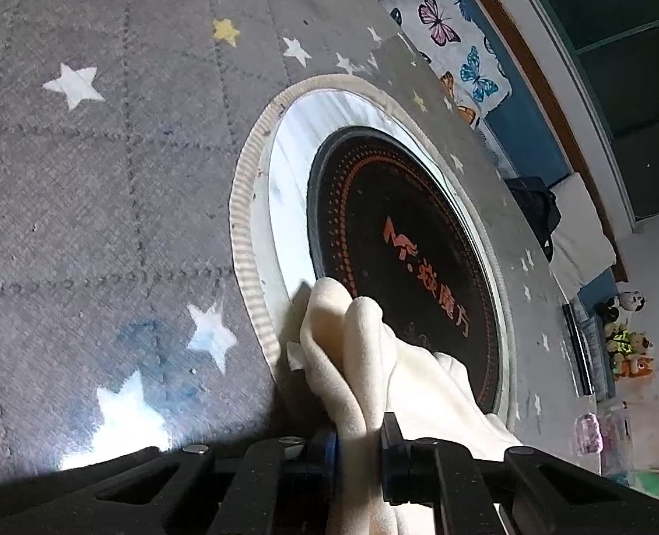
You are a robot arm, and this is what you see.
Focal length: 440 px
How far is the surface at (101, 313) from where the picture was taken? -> 4.5 inches.
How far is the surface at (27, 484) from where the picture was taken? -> 3.1 inches.
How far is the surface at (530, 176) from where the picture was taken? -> 69.1 inches.
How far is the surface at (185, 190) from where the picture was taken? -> 6.1 inches.
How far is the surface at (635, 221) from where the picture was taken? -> 102.5 inches.
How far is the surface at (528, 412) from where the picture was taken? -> 14.0 inches.
